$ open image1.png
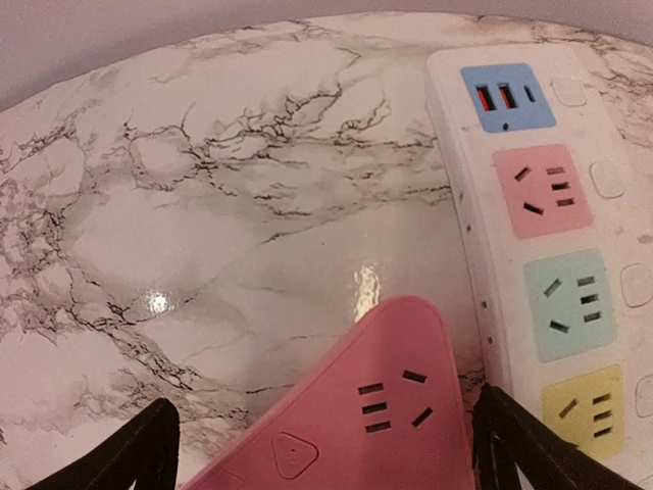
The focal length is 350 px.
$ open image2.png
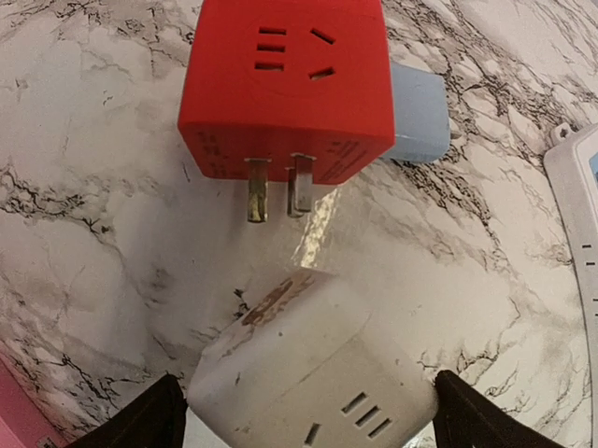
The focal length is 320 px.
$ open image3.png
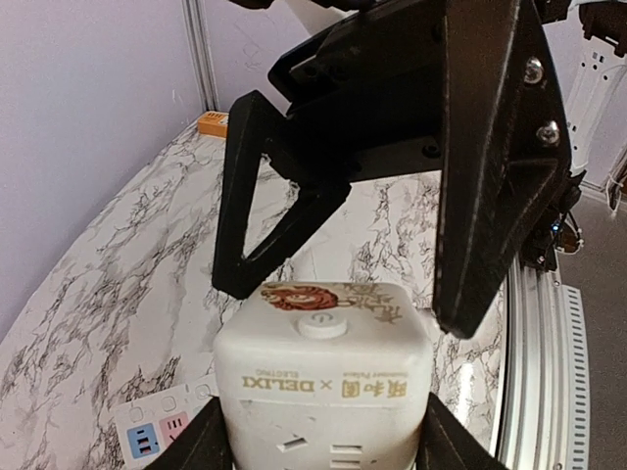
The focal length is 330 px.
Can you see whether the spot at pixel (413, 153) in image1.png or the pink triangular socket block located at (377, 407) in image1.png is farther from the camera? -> The spot at pixel (413, 153) in image1.png.
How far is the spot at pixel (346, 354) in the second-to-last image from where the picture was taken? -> Maybe 7.5 cm.
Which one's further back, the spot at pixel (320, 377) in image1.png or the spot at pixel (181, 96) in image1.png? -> The more distant is the spot at pixel (181, 96) in image1.png.
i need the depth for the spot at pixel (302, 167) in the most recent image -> I'd estimate 14.3 cm.
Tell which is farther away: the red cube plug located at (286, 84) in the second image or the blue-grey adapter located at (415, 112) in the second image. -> My answer is the blue-grey adapter.
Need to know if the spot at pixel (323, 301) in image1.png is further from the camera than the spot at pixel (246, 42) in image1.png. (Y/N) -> N
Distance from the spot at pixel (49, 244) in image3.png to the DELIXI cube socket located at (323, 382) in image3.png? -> It comes to 60.7 cm.
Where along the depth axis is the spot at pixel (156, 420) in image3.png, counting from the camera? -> Depth: 28.7 cm.
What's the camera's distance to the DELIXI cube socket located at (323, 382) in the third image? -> Looks like 7.2 cm.
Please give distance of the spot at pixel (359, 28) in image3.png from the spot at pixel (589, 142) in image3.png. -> I'd say 42.9 cm.
